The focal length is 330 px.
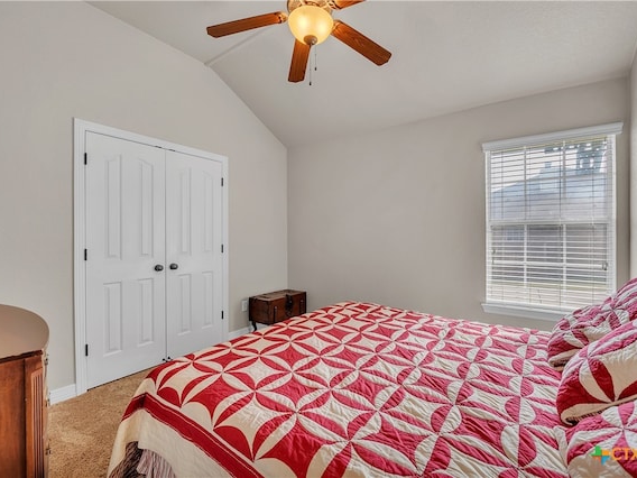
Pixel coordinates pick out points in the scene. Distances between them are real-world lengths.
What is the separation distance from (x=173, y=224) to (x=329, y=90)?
208 cm

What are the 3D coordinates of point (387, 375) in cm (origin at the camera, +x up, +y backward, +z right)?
(-59, -140, 30)

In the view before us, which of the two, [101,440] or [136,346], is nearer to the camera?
[101,440]

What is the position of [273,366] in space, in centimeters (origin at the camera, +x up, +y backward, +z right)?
(-58, -150, -21)

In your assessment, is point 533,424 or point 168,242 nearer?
point 533,424

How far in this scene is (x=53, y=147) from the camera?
2474 millimetres

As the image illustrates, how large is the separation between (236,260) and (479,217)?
264 cm

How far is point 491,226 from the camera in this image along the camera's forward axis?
3041 mm

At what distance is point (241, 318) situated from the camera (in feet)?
12.9

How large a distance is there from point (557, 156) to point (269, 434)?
9.97ft

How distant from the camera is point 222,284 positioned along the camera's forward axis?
3684 mm

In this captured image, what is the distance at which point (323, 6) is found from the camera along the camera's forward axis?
5.55 ft

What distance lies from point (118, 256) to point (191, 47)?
6.79 ft

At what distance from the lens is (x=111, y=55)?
2782mm

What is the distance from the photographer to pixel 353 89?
3310 millimetres

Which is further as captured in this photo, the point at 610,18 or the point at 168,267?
the point at 168,267

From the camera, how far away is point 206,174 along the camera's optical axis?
138 inches

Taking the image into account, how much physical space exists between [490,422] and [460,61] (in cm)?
274

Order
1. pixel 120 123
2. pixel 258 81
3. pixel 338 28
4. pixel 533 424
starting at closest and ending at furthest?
pixel 533 424 < pixel 338 28 < pixel 120 123 < pixel 258 81

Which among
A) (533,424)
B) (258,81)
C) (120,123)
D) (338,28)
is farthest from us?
(258,81)

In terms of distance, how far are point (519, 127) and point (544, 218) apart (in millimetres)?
835

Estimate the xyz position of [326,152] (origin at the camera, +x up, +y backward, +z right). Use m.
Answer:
(1.09, -4.10, 0.11)

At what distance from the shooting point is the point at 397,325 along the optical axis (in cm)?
210
